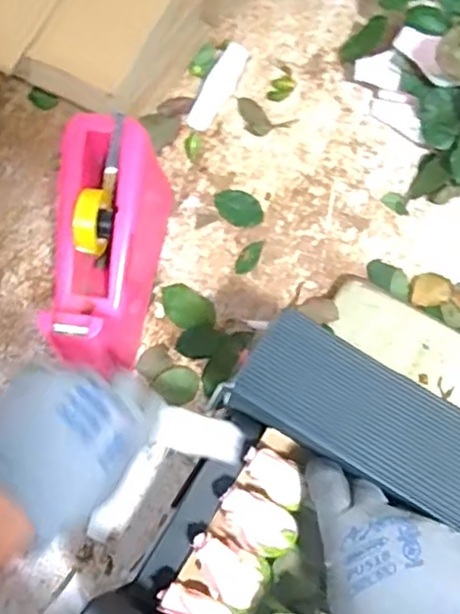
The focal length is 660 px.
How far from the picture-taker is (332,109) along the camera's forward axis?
0.648 meters

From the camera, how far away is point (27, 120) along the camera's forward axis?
2.141 ft

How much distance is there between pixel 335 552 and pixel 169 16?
0.466 metres

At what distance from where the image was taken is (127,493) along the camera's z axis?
0.551 m

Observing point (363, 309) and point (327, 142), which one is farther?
point (327, 142)

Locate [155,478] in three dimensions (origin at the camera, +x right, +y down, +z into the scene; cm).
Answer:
(-6.4, 14.8, 55.7)

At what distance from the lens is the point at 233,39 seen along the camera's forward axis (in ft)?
2.200

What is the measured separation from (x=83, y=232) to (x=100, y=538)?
0.251 metres

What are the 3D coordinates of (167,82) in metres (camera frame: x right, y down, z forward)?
(-0.059, -0.212, 0.645)

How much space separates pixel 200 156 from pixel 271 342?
10.94 inches

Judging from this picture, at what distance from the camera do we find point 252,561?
0.413 m

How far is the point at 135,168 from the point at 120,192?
2.3 cm

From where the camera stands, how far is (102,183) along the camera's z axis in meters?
0.549

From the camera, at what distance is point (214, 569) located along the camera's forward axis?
419mm

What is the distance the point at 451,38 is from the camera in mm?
535

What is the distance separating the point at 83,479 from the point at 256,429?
0.497ft

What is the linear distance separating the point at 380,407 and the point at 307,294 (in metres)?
0.195

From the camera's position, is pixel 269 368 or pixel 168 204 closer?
pixel 269 368

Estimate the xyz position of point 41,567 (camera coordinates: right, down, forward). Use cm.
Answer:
(-15.7, 21.7, 53.5)

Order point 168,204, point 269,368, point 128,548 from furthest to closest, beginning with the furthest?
point 168,204
point 128,548
point 269,368

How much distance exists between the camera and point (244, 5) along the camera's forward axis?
2.212ft

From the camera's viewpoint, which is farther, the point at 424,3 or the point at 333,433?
the point at 424,3

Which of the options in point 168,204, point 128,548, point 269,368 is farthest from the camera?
point 168,204
